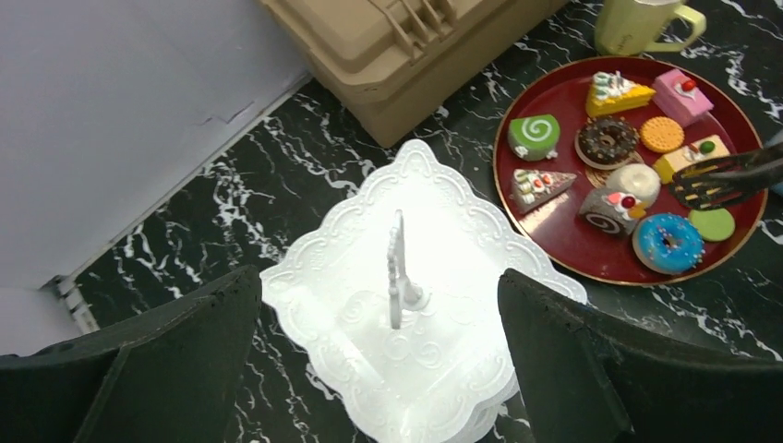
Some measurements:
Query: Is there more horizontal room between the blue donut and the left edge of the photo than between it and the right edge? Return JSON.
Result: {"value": "yes"}
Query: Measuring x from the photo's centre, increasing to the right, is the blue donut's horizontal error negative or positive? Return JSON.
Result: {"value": "positive"}
